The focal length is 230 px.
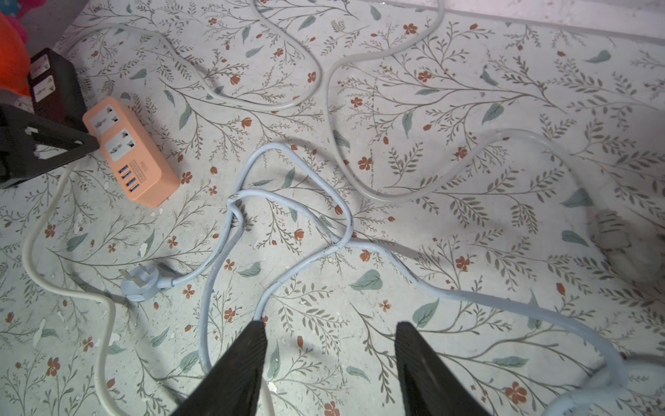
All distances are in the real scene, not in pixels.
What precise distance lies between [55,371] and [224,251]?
24.9 centimetres

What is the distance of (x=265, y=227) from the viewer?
278 millimetres

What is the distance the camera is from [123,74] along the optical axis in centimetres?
38.5

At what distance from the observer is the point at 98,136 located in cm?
31.2

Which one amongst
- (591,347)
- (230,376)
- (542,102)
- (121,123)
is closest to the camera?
(230,376)

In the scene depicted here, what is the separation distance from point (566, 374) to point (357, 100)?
331mm

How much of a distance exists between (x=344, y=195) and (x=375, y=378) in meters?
0.174

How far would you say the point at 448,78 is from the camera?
0.293 metres

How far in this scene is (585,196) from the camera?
0.235 meters

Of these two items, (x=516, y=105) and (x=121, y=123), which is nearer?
(x=516, y=105)

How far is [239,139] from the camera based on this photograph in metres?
0.316

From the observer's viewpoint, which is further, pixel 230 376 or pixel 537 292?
pixel 537 292

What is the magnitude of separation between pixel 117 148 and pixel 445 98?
42.1 cm

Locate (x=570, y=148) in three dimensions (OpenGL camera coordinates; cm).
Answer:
(25.9, 5.6, -24.9)

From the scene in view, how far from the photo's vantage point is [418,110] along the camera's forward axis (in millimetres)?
288

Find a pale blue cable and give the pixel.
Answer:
[522,309]

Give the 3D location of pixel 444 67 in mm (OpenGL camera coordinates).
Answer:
(148, 164, -298)

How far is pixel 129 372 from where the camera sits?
0.843 feet
